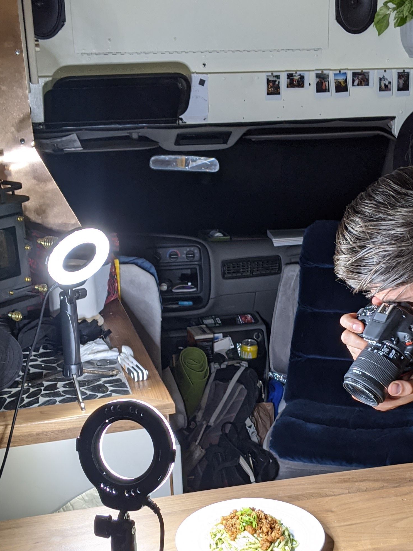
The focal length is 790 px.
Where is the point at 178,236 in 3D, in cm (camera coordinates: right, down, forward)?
(-10, -14, 309)

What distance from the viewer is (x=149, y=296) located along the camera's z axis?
2.83m

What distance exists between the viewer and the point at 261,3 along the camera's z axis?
3319 millimetres

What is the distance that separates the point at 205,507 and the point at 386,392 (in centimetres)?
40

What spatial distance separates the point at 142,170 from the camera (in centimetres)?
330

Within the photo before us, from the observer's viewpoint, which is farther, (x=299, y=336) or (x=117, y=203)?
(x=117, y=203)

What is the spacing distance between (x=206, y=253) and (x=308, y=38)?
41.4 inches

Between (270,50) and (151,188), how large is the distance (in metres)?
0.75

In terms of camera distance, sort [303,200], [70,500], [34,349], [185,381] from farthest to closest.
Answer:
[303,200] → [185,381] → [34,349] → [70,500]

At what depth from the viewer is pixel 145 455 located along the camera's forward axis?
2061 millimetres

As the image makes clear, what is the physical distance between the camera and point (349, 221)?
157 centimetres

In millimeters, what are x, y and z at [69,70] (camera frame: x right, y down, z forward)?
(-510, -764, 3145)

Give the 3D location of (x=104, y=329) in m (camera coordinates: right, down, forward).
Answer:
(-0.31, 0.17, 2.43)

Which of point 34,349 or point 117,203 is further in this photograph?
point 117,203

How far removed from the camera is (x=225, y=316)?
10.4 ft

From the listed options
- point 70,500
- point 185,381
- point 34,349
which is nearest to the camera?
point 70,500

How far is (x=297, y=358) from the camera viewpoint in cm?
268

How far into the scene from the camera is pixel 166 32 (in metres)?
3.23

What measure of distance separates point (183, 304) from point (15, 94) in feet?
3.10

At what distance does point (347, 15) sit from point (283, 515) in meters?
2.59

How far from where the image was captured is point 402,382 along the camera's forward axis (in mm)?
1408

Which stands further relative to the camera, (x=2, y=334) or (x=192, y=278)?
(x=192, y=278)

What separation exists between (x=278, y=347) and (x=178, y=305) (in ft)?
1.46
